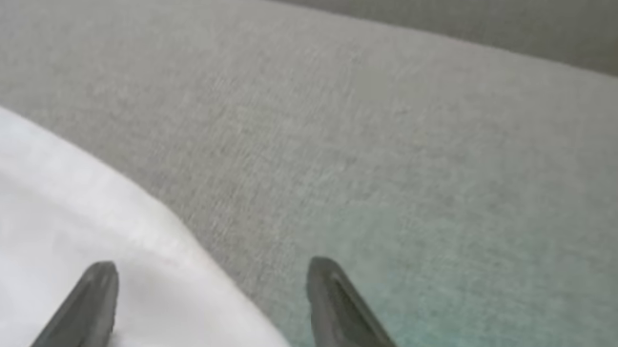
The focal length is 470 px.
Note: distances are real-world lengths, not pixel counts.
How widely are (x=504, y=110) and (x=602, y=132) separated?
0.031 metres

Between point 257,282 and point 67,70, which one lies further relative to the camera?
point 67,70

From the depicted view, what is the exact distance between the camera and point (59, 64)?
17.9 centimetres

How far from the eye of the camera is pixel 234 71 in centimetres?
18.3

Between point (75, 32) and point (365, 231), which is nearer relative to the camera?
point (365, 231)

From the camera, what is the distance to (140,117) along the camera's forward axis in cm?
16.0

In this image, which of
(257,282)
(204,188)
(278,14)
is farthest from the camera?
(278,14)

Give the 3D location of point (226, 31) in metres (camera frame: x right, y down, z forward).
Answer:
(-0.035, -0.059, 0.202)

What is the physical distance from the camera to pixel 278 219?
135 mm

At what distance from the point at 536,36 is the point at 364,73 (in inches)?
7.68

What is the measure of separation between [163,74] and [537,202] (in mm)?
132

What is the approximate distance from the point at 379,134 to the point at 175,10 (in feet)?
0.367

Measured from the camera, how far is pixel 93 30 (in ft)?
0.646

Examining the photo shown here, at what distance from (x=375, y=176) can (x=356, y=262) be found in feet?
0.108

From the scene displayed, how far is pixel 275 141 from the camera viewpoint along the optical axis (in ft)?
0.518

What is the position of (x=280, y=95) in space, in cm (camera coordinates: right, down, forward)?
(-1.1, -2.8, 17.5)

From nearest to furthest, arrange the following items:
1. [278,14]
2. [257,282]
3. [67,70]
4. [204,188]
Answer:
[257,282] → [204,188] → [67,70] → [278,14]

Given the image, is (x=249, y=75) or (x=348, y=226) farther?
(x=249, y=75)

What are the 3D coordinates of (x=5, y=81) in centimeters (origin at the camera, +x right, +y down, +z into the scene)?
(-11.8, -3.8, 17.0)

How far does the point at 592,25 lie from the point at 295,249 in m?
0.286

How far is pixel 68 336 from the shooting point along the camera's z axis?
2.90 inches

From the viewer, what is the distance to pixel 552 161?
164mm

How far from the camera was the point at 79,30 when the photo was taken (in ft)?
0.644
